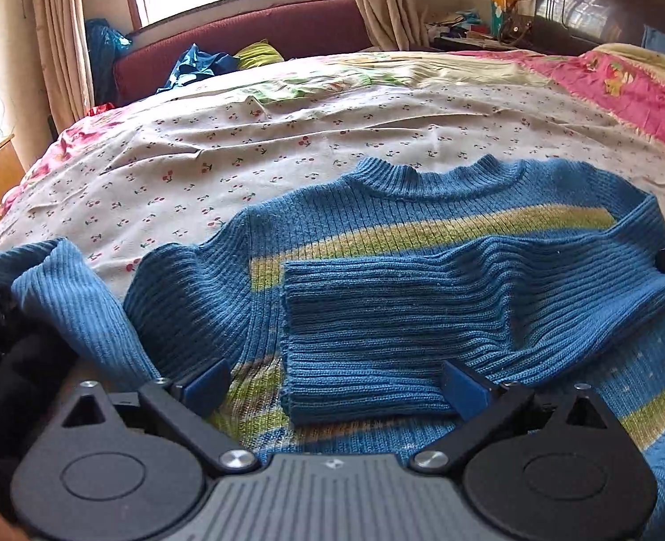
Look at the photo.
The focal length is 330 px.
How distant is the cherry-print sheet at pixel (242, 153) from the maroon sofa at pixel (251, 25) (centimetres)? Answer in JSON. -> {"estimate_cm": 184}
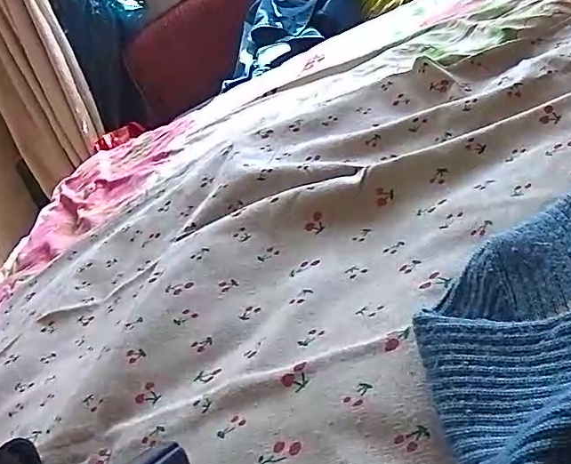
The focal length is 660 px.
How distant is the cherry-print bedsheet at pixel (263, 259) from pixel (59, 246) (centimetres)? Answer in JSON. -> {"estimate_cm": 58}
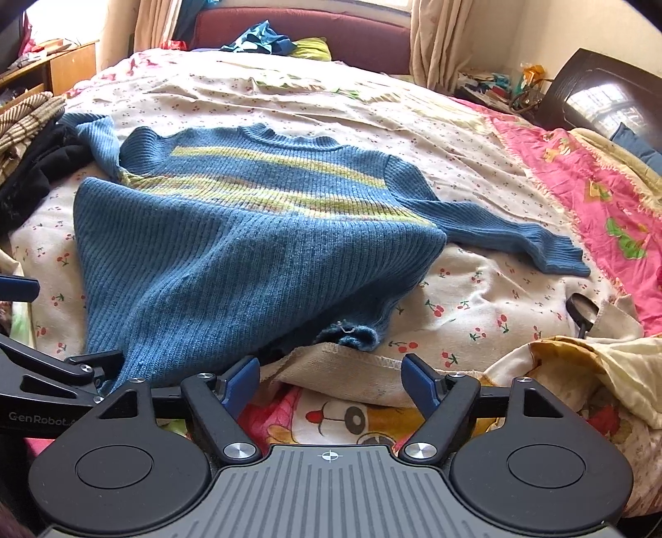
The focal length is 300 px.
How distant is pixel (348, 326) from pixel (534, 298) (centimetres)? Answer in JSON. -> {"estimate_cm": 25}
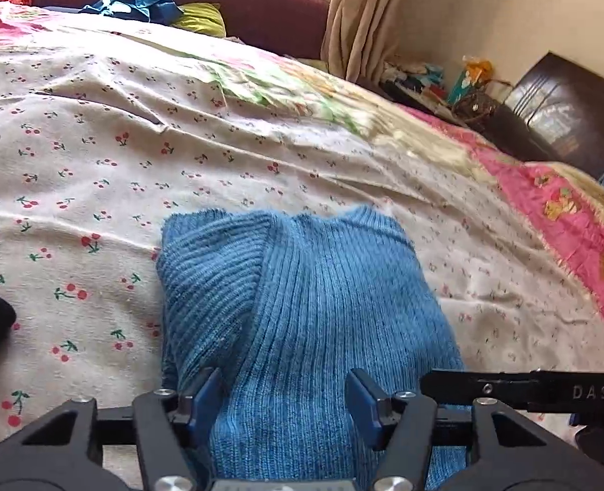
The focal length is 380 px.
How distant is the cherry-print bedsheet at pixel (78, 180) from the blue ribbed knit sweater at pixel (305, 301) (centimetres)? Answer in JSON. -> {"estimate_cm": 20}
